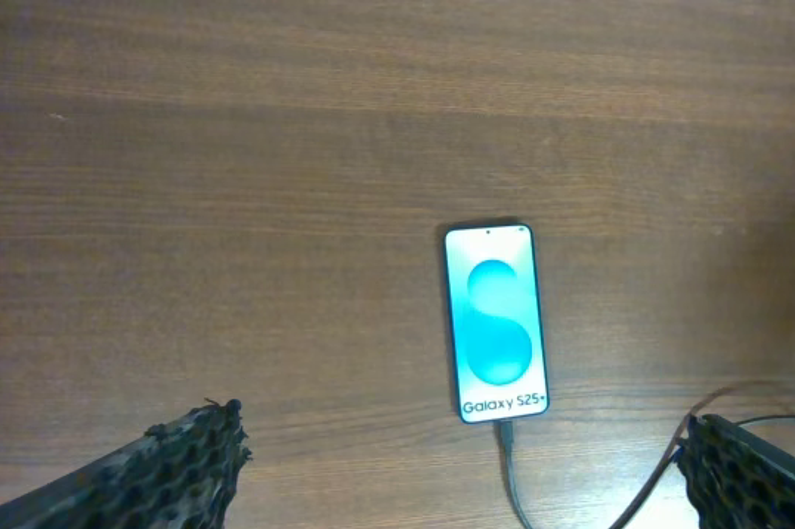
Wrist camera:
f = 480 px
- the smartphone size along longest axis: 6.2 in.
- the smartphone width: 2.9 in.
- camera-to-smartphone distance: 15.6 in.
